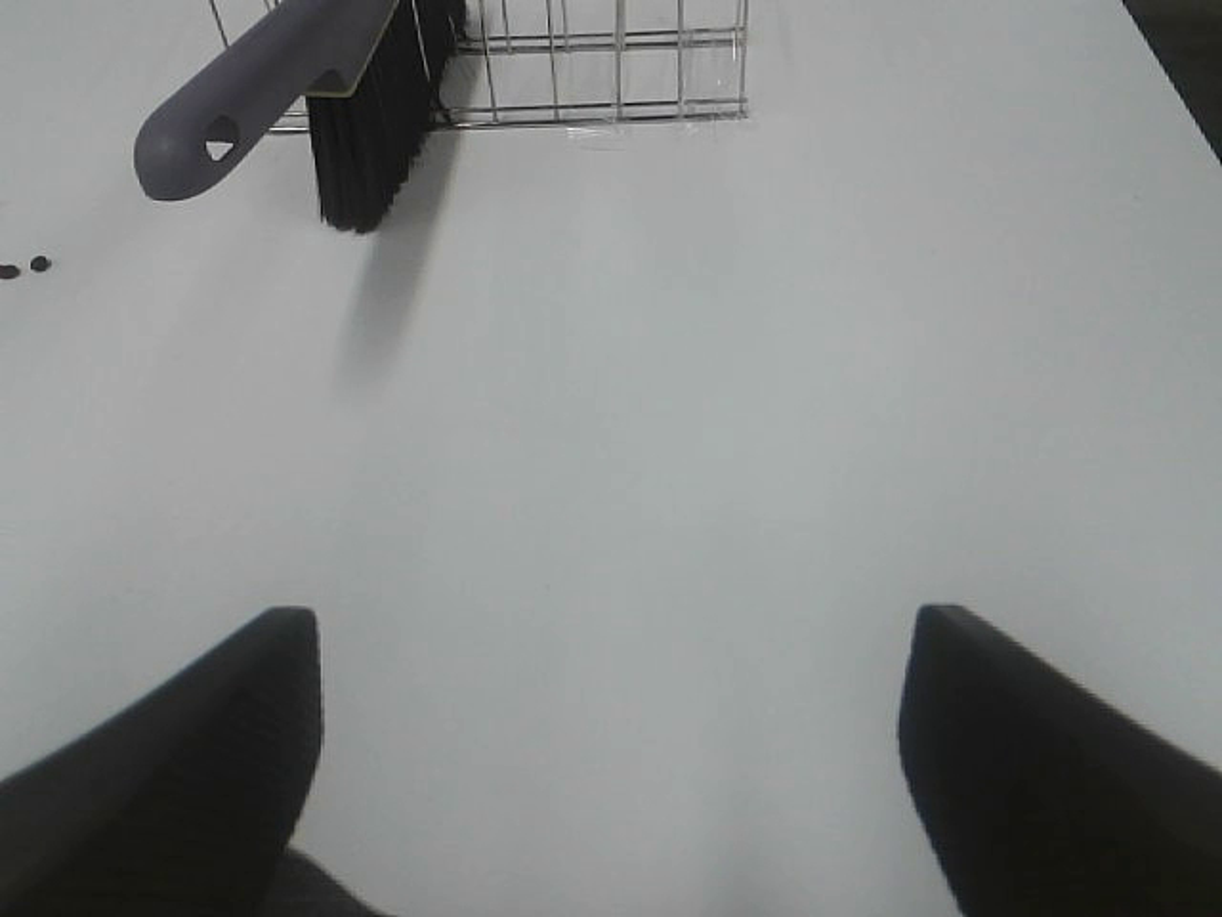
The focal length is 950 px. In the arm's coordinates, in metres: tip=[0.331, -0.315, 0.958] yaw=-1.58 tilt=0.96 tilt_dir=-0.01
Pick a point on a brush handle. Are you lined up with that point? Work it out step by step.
Brush handle: at (312, 46)
Where the gripper would land if lowered vertically: below the image
Offset right in the image ~ -0.124 m
Offset up in the image ~ 0.328 m
Image right, in the arm's axes = (cos(yaw), sin(yaw)) = (cos(-1.58), sin(-1.58)) = (-0.009, -1.000)
Image up, in the arm's axes = (-sin(yaw), cos(yaw)) = (1.000, -0.009)
Move = offset right * image right + offset up * image up = -0.124 * (-0.009, -1.000) + 0.328 * (1.000, -0.009) = (0.329, 0.121) m
Target = tip + move = (0.331, -0.315) + (0.329, 0.121) = (0.660, -0.194) m
Length of the move = sqrt(0.329**2 + 0.121**2) = 0.351 m
Lined up (within 0.02 m)? 0.351 >= 0.02, so no
